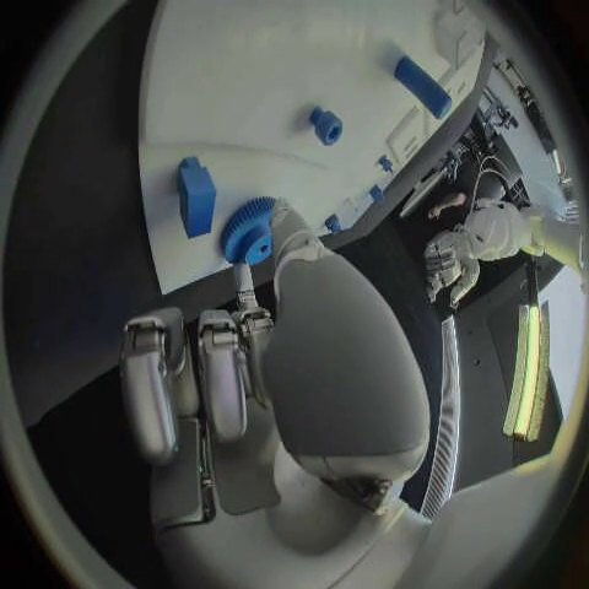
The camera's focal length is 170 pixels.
[INFO] point (271, 165) distance from viewpoint: 9.3 cm.
[INFO] blue block in frame: Yep.
[INFO] estimated 3D distance, point (260, 138) to point (157, 203): 5.9 cm.
[INFO] 3D distance between the gear seen at (250, 228) and point (254, 129): 6.1 cm.
